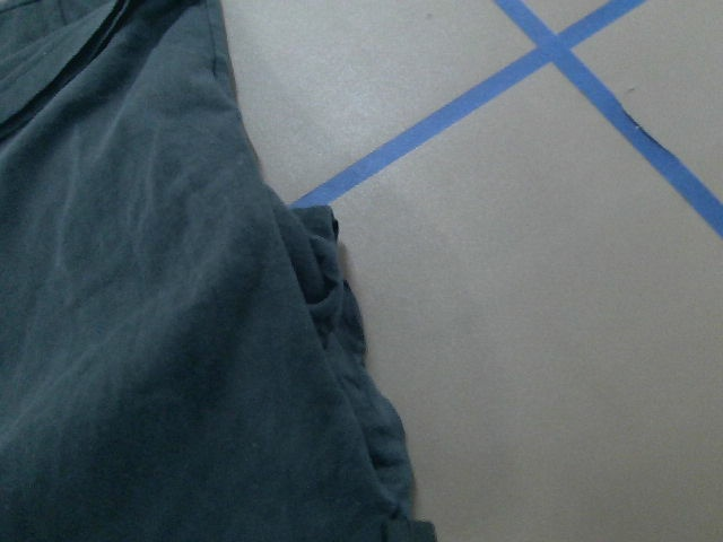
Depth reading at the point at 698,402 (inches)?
7
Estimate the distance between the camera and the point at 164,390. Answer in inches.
7
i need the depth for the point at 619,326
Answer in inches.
8
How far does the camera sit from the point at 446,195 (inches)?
9
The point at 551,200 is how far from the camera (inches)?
9
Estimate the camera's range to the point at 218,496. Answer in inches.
7
